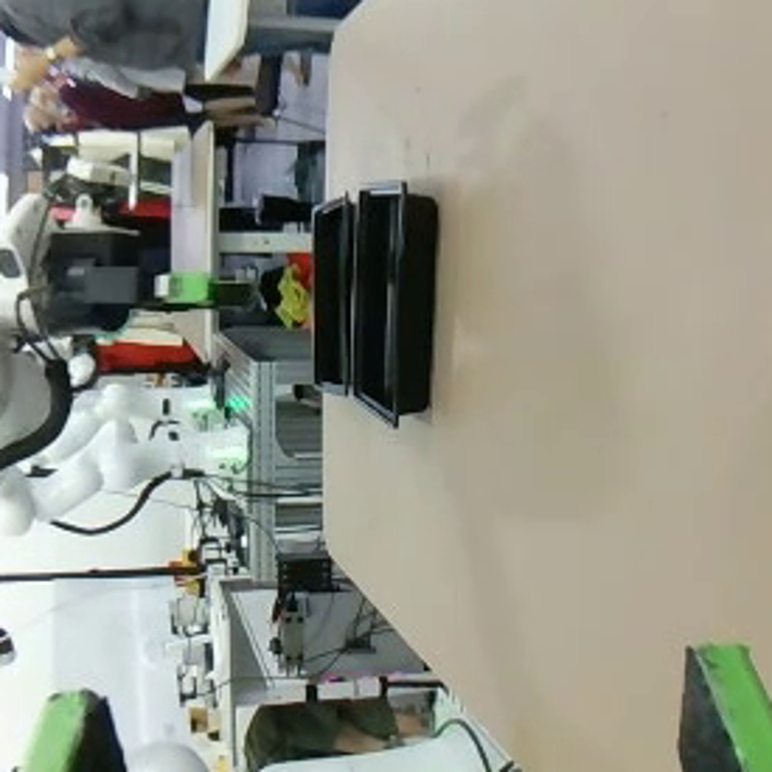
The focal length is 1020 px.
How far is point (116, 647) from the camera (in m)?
2.832
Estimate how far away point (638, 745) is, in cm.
49.3
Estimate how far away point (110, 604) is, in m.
2.866
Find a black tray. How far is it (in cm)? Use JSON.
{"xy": [397, 220], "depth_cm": 78.3}
